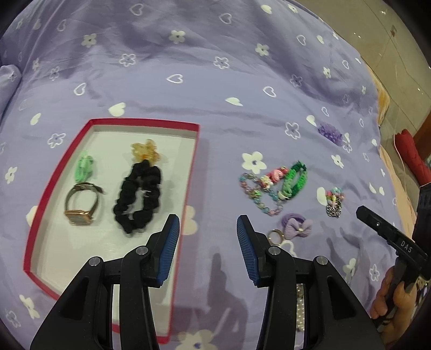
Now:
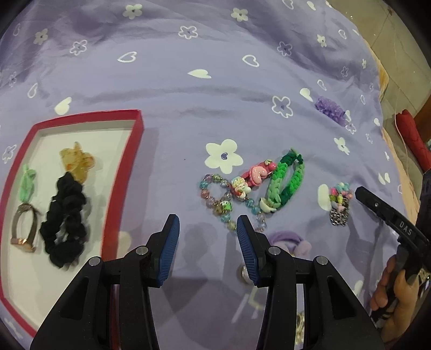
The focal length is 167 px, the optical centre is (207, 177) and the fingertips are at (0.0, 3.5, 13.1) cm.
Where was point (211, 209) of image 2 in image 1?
[248, 194]
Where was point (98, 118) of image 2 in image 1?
[160, 125]
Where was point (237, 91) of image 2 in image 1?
[261, 118]
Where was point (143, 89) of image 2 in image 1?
[193, 108]
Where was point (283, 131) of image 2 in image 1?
[293, 148]
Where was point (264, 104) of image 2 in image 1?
[280, 128]
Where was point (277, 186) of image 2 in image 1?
[289, 183]
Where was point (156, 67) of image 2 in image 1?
[201, 91]
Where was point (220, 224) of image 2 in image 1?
[254, 204]
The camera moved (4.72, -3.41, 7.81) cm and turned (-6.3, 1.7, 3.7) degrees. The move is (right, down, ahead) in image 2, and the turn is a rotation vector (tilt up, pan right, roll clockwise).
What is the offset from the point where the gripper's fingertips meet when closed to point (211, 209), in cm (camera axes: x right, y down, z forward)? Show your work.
Match in image 1: (248, 194)
Lens distortion: small
Corrected for the turn = (248, 194) rotated by (6.3, -1.7, -3.7) degrees = (243, 173)
Shift in y = 173 - 209 = -36 px
Pixels from centre = 173 - 177 = -4 px
Depth = (focal length * move down - pixels from centre * move ahead) / shift = (167 * (-3.41) - (-4) * 7.81) / (-36) = (-569.47 - (-31.24)) / (-36) = -538.23 / (-36) = 15.0 cm
Right of the camera = (x - centre x) * depth / focal length = (211 - 207) * 15.0 / 167 = 0.4 cm
Down from the camera = (y - centre y) * depth / focal length = (209 - 177) * 15.0 / 167 = 2.9 cm
From the fingertips = (right, down, depth) - fingertips = (0.4, 2.9, 15.0) - (0.0, 3.5, 13.1) = (0.4, -0.6, 1.9) cm
Between the fingers? no
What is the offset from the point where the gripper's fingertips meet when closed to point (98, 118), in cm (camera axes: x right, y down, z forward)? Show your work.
Match in image 1: (160, 125)
Lens distortion: too large to triangulate
Estimated depth ~ 16.5 cm
Right of the camera ~ -13.6 cm
Down from the camera ~ -7.3 cm
From the fingertips = (right, down, depth) - fingertips = (-13.6, -7.3, 16.5) - (0.0, 3.5, 13.1) = (-13.6, -10.8, 3.4) cm
Between the fingers? no
